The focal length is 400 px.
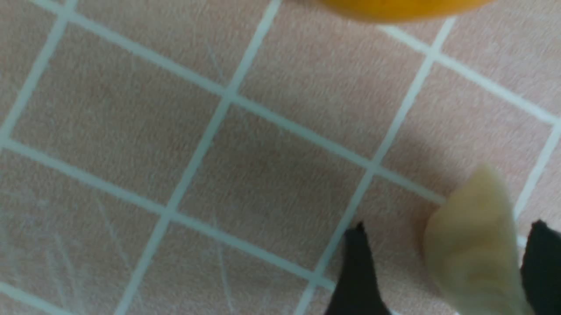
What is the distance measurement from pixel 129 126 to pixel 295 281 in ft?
0.232

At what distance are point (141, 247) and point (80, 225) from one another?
0.019 metres

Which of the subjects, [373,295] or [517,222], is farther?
[517,222]

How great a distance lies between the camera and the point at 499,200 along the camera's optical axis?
12.9cm

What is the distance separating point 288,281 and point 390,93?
0.069 meters

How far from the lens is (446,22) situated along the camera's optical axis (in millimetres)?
129

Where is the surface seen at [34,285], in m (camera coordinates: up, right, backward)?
(-0.036, -0.076, -0.119)

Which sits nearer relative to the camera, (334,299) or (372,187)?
(334,299)

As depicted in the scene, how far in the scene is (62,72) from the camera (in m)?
0.116

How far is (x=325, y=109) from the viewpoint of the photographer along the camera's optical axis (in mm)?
126

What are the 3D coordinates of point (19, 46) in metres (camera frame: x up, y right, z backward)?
(0.034, -0.077, -0.114)

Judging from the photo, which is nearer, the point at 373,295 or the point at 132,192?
the point at 373,295

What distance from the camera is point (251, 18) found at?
12.2cm

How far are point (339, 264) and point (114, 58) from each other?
3.70 inches

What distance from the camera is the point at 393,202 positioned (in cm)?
13.1

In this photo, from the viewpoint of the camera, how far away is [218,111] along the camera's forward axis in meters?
0.122

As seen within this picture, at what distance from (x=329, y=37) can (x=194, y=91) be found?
0.045 metres

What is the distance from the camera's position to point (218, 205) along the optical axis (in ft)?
0.407

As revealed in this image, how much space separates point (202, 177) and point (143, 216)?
21 mm

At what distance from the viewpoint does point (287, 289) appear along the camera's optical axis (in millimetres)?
128

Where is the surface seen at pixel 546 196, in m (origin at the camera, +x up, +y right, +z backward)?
(-0.011, 0.088, -0.137)
